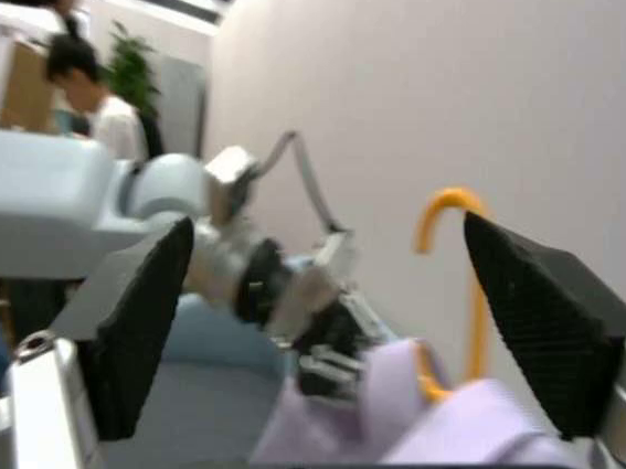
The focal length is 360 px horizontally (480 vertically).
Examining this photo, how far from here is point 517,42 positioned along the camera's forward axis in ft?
2.313

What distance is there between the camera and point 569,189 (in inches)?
24.17

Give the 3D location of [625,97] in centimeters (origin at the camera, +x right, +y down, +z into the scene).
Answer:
(47.2, -15.5, 55.3)

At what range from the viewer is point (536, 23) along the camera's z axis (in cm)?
67.0

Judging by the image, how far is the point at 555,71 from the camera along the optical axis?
64.9 cm

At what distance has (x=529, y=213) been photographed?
0.674 metres

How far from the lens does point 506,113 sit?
73.3 cm

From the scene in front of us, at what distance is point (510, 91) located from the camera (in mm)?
727

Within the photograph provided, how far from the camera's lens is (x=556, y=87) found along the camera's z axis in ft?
2.117

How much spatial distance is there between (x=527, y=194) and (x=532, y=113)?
0.383 ft

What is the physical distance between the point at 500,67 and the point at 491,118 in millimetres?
77

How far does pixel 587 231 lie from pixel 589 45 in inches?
9.01

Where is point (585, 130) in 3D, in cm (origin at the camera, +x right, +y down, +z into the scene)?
(44.7, -12.8, 59.7)

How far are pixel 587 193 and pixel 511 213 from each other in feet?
0.436

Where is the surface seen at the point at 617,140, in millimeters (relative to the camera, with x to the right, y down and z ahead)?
(464, -107, 557)

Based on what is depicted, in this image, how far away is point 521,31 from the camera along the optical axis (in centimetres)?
69.5
